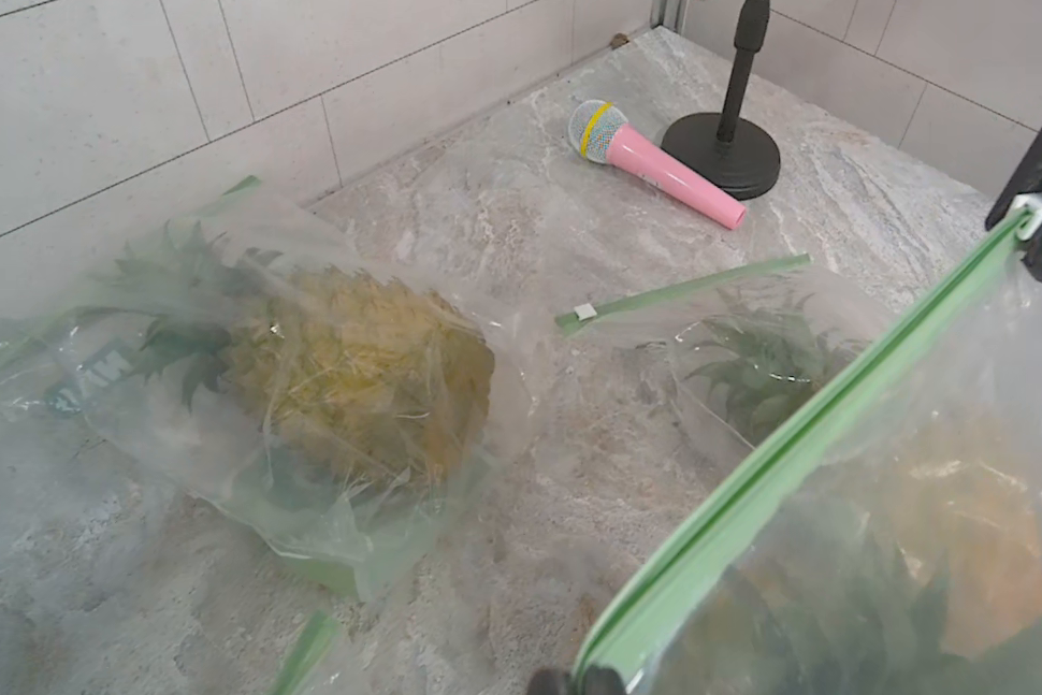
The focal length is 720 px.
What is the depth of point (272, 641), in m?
0.37
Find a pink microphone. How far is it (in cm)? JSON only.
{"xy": [603, 135], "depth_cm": 63.2}
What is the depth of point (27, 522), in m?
0.40
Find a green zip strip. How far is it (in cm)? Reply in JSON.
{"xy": [574, 323], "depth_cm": 52.8}
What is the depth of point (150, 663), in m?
0.36
